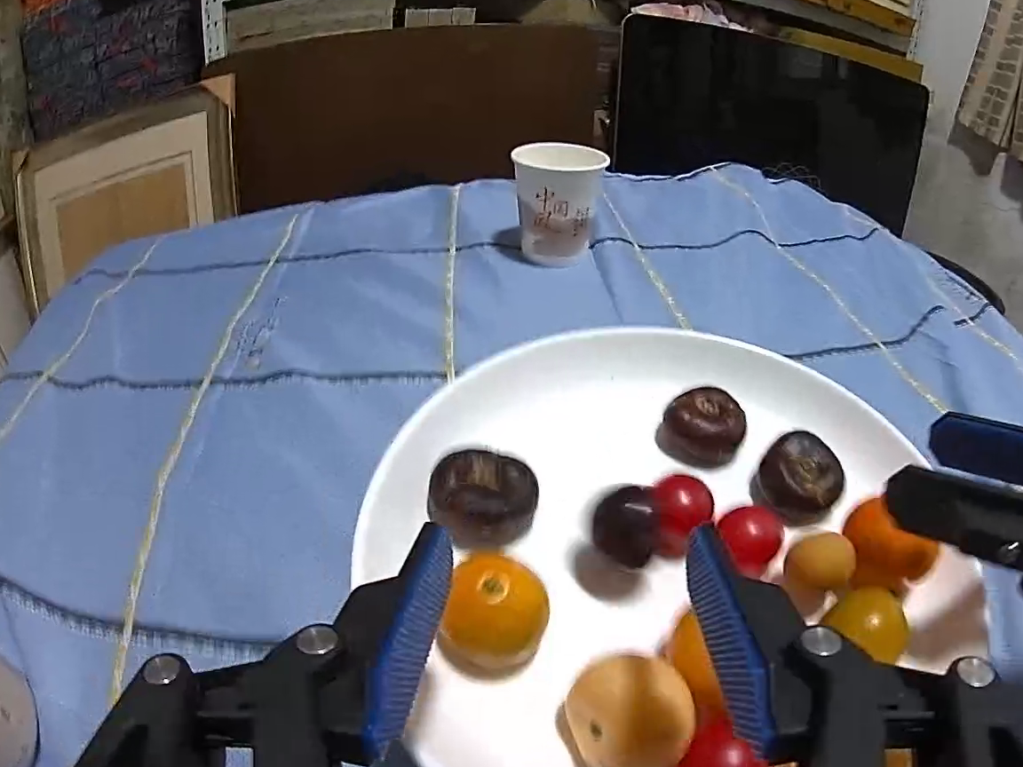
Operator: Against the orange round fruit seen at (494, 609), is the round white ceramic plate seen at (505, 385) nearer to or farther from the camera? Reply closer or farther.
Robot: farther
Operator: Direction in the image for moving the round white ceramic plate seen at (505, 385) to the small dark purple plum? Answer up or down.
Robot: down
Operator: At a 12 mm opening, is the small dark purple plum too wide for the gripper fingers? Answer yes or no.
Robot: yes
Operator: In the image, should the orange round fruit seen at (494, 609) move up or down to reach the round white ceramic plate seen at (505, 385)?
Robot: up
